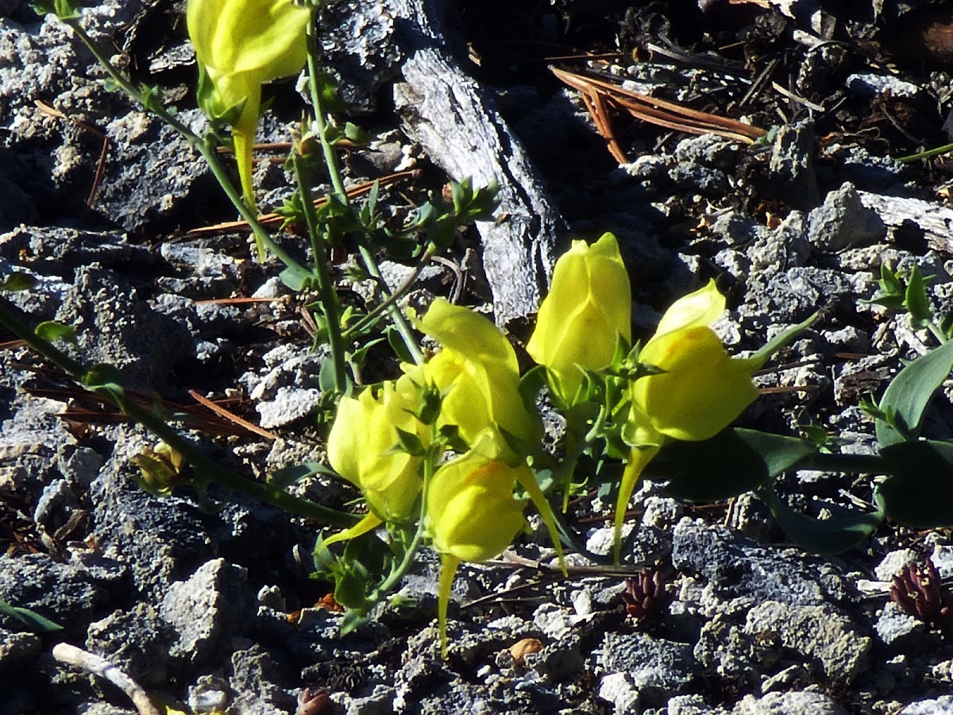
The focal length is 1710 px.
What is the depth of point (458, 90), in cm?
36.0
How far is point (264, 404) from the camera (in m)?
0.324
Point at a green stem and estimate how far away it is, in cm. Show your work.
Pixel: (342, 191)
Edge pixels: (314, 9), (419, 363)
Apparent span = √((419 - 314)² + (363 - 9)²) = 369 px
Physical span ≈ 5.7 cm
Depth = focal length · physical span / apparent span = 1710 · 5.7 / 369 = 26.4 cm
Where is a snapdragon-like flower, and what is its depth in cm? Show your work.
Pixel: (683, 387)
Edge pixels: (616, 558), (723, 297)
Apparent span = √((723 - 616)² + (558 - 297)²) = 282 px
Physical span ≈ 3.5 cm
Depth = focal length · physical span / apparent span = 1710 · 3.5 / 282 = 21.2 cm
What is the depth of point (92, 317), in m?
0.334
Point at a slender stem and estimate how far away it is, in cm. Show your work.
Pixel: (196, 144)
Edge pixels: (72, 19), (309, 278)
Apparent span = √((309 - 72)² + (278 - 19)²) = 351 px
Physical span ≈ 4.9 cm
Depth = focal length · physical span / apparent span = 1710 · 4.9 / 351 = 23.9 cm
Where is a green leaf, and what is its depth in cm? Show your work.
Pixel: (727, 463)
Edge pixels: (651, 473), (816, 448)
Apparent span = √((816 - 651)² + (473 - 448)²) = 167 px
Physical span ≈ 2.3 cm
Depth = focal length · physical span / apparent span = 1710 · 2.3 / 167 = 23.6 cm
